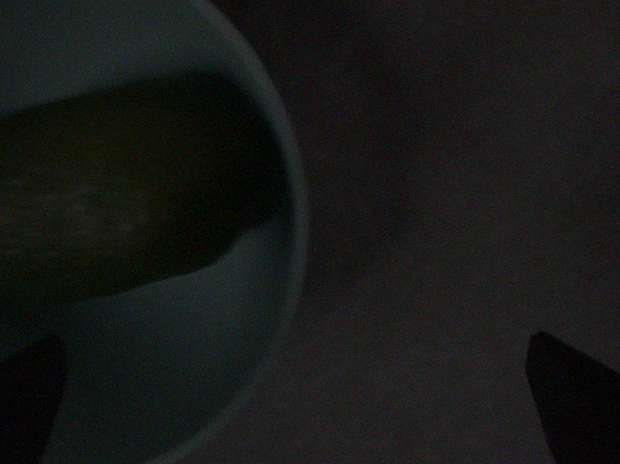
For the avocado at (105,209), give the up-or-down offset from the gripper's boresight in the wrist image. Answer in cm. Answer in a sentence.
In the end effector frame, the vertical misalignment between the approach axis and the avocado at (105,209) is 2.0 centimetres up.
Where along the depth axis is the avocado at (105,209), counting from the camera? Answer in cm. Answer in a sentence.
From where the picture was taken, the avocado at (105,209) is about 14.0 centimetres away.
